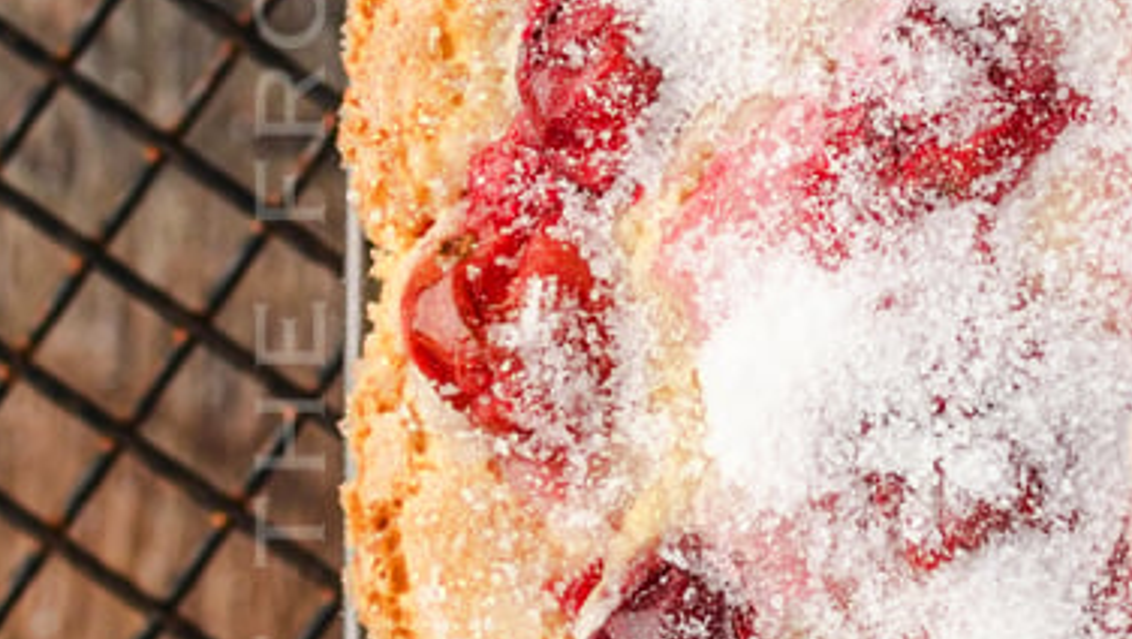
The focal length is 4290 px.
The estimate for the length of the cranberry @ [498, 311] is 1.9 centimetres.
